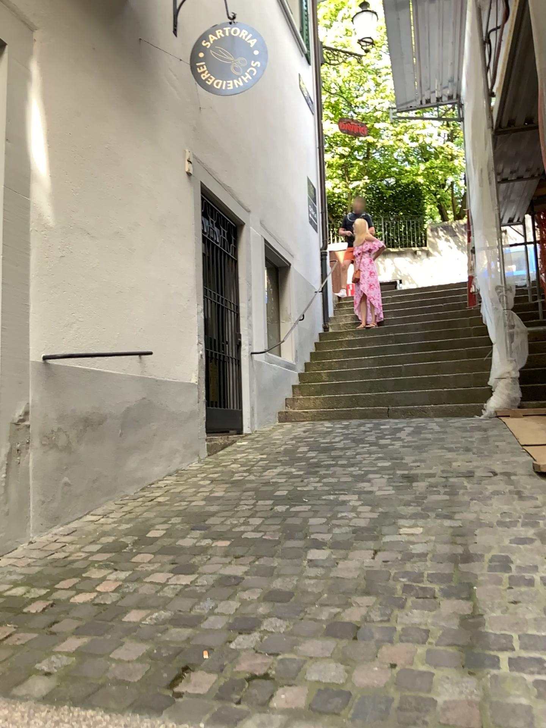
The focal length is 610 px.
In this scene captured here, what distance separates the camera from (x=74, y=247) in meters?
3.35

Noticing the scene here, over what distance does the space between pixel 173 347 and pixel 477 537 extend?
2.65 metres

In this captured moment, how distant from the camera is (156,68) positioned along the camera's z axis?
4426mm

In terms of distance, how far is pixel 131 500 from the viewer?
11.4 ft

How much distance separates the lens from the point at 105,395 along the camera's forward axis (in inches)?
140

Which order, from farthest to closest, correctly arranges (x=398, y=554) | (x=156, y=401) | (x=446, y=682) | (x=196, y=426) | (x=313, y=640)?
(x=196, y=426)
(x=156, y=401)
(x=398, y=554)
(x=313, y=640)
(x=446, y=682)

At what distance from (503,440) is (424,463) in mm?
908

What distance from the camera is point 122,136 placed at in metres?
3.93

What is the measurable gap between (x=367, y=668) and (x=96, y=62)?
363 centimetres

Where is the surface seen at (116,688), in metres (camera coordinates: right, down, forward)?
(-0.39, 0.80, 1.49)

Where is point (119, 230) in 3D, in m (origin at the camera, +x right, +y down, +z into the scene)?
(-0.97, -0.83, 3.82)

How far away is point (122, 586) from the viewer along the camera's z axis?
7.14ft

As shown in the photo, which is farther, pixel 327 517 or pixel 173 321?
pixel 173 321

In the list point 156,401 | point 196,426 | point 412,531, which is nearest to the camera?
point 412,531

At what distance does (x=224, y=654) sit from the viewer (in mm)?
1621

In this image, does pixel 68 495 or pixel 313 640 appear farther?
pixel 68 495

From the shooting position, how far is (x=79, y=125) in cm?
347

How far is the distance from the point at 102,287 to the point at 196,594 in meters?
2.12

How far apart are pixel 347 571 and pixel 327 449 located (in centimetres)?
251

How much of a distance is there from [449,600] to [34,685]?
1176mm

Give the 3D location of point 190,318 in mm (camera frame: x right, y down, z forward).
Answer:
(-645, -335, 4680)

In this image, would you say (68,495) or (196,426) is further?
(196,426)

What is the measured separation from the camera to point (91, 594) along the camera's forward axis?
2.12 metres
